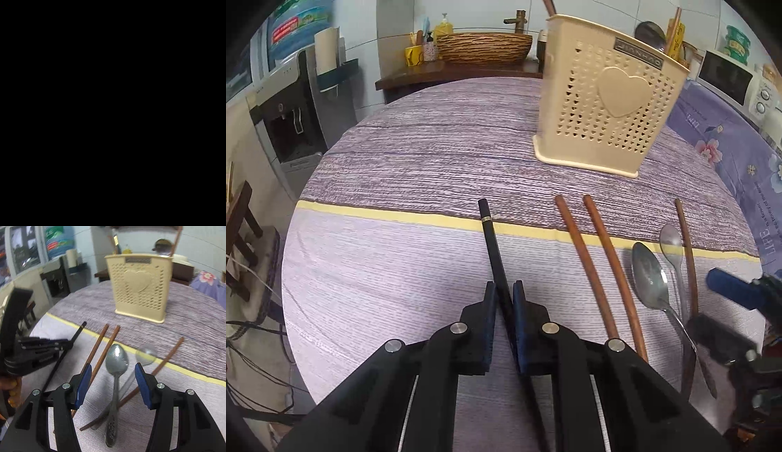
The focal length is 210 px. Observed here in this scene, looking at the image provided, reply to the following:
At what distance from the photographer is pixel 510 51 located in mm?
554

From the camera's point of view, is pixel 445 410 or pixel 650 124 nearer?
pixel 445 410

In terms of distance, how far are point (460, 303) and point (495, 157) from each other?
15.5 cm

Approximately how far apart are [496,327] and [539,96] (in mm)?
429

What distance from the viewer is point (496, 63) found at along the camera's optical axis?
58.6cm

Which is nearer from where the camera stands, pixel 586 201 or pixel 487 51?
pixel 586 201

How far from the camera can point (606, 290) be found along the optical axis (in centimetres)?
13.4

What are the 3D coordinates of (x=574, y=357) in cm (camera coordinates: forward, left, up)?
(6.1, -2.4, -4.2)

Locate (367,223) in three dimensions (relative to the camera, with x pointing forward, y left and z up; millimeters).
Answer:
(153, 115, 8)

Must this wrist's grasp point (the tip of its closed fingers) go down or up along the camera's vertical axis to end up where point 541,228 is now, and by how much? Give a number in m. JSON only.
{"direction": "up", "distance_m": 0.039}

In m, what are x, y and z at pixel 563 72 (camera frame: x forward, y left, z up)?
(0.135, -0.048, 0.133)

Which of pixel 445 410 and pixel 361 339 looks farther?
pixel 361 339

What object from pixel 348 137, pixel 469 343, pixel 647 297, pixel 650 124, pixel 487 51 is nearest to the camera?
pixel 469 343

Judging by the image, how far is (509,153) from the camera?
22.0 cm

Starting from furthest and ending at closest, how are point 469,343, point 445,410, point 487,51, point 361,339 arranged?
point 487,51 → point 361,339 → point 469,343 → point 445,410

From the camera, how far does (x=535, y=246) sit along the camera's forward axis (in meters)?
0.15

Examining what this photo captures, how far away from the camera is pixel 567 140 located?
194mm

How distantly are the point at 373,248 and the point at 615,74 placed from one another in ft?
0.80

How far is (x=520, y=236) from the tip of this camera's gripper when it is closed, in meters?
0.04

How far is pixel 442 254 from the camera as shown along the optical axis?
0.14 meters

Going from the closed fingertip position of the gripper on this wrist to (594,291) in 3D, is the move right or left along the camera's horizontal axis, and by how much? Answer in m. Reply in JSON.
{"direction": "right", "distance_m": 0.061}

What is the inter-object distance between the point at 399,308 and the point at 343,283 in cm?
5.2

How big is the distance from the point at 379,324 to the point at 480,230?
0.10 m

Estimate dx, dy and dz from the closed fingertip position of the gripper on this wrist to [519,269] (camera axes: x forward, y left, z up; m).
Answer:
(0.010, -0.011, 0.011)

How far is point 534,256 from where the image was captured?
14.7 centimetres

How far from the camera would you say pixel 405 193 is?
0.18m

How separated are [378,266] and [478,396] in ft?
0.35
